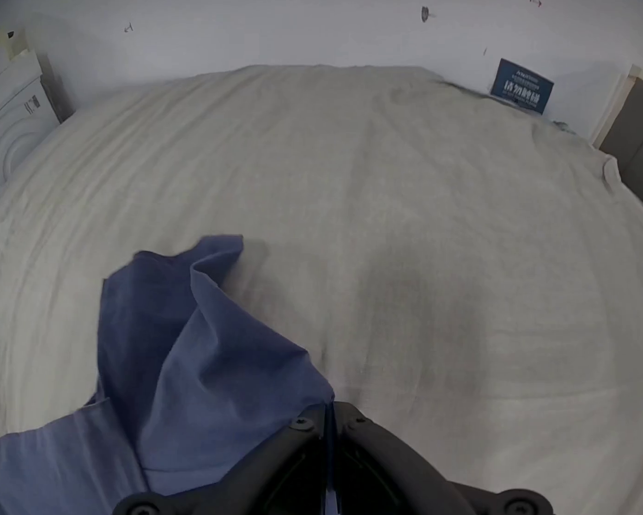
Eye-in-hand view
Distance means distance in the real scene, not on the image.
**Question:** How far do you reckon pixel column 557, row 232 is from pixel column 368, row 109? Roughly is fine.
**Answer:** The Euclidean distance from pixel column 557, row 232 to pixel column 368, row 109 measures 32 centimeters.

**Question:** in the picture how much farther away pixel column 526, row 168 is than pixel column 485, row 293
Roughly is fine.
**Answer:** From the camera, pixel column 526, row 168 is more distant than pixel column 485, row 293 by 11 centimeters.

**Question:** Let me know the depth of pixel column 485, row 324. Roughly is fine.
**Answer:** Pixel column 485, row 324 sits 17 centimeters from the camera.

